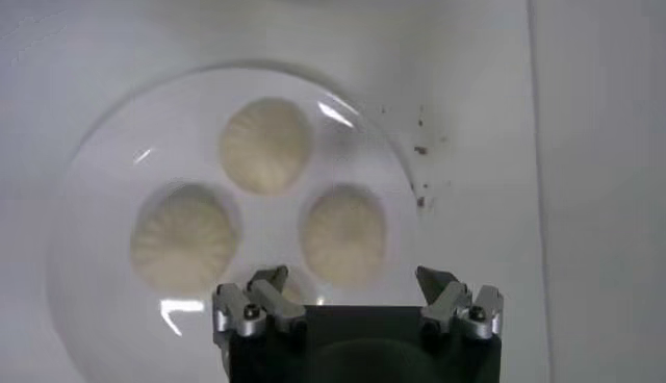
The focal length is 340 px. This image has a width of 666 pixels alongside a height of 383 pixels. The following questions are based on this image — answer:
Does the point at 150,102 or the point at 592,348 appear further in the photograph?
the point at 592,348

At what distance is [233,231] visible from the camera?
0.999 ft

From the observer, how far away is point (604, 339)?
13.30 inches

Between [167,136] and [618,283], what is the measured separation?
444mm

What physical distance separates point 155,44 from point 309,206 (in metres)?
0.20

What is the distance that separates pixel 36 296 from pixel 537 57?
1.773 feet

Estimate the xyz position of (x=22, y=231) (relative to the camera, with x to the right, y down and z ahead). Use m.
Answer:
(-0.255, 0.031, 0.274)

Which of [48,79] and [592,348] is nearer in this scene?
[48,79]

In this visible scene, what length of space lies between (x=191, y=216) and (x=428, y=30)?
0.989 feet

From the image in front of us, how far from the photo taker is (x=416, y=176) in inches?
13.61

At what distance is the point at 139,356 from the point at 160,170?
15.9 centimetres

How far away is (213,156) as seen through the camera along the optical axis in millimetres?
304

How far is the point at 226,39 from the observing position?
1.030ft

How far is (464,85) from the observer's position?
0.36 meters

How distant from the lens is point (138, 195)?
29.0 centimetres

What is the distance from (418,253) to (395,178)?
7.8 cm

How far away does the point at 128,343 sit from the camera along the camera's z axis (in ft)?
0.93

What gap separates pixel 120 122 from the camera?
0.28 m

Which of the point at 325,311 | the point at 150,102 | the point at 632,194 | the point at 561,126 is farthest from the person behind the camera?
the point at 561,126

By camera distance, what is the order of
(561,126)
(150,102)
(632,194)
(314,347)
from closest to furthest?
(314,347) → (150,102) → (632,194) → (561,126)

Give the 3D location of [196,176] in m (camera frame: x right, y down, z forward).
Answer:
(-0.125, -0.015, 0.301)

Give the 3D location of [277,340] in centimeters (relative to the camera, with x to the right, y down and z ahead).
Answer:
(-2.4, 6.0, 13.8)

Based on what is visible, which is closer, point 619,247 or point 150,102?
point 150,102
